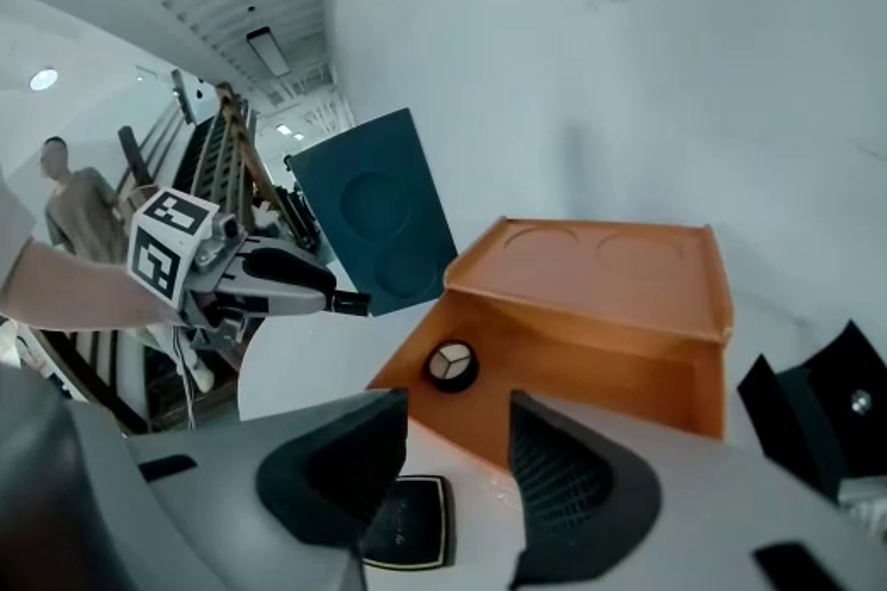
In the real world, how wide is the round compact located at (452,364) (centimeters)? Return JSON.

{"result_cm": 4.6}

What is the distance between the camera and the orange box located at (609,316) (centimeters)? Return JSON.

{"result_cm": 17.0}

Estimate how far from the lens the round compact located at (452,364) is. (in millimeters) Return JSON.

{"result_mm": 234}

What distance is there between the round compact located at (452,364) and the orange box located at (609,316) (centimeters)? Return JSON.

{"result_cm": 14.2}

